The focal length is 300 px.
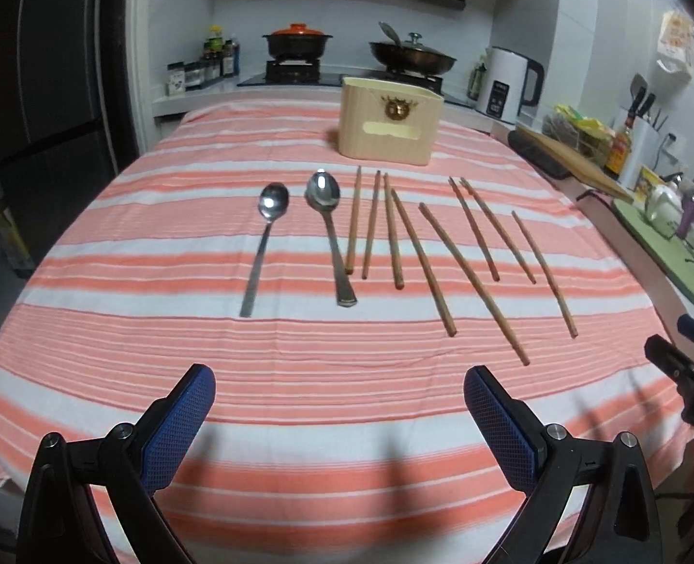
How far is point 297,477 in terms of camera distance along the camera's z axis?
0.137 meters

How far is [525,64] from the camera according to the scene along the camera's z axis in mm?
584

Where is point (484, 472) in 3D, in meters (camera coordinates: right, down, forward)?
(0.086, 0.117, 0.142)

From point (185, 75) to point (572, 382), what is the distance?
1.118 meters

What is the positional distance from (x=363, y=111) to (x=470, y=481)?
1.517ft

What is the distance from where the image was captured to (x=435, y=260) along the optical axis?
0.940 feet

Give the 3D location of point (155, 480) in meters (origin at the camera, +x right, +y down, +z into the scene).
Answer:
(-0.051, 0.054, 0.055)

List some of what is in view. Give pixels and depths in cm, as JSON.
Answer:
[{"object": "spoons", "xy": [260, 249], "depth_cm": 27.2}]

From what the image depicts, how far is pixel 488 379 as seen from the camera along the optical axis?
0.310 ft

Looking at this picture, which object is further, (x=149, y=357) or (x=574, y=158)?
(x=574, y=158)

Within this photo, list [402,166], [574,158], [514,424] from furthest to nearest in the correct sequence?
[574,158]
[402,166]
[514,424]

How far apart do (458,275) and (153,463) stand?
0.897 ft

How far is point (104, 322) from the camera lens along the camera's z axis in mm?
188

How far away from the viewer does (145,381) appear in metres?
0.163

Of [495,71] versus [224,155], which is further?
[495,71]

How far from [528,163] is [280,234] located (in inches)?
25.03

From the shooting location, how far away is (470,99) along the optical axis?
102.8 cm

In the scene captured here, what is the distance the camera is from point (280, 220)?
0.310 metres
